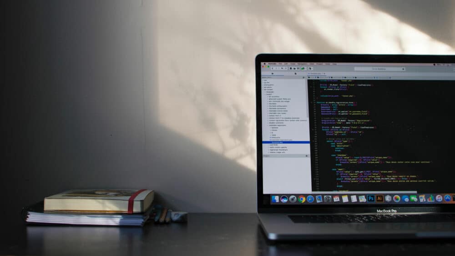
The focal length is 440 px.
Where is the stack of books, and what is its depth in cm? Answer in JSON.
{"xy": [92, 208], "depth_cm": 58.5}
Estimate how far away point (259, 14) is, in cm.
68.8
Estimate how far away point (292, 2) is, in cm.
69.0
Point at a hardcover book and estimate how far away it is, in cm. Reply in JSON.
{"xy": [100, 201], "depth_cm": 58.3}
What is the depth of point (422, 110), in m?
0.59
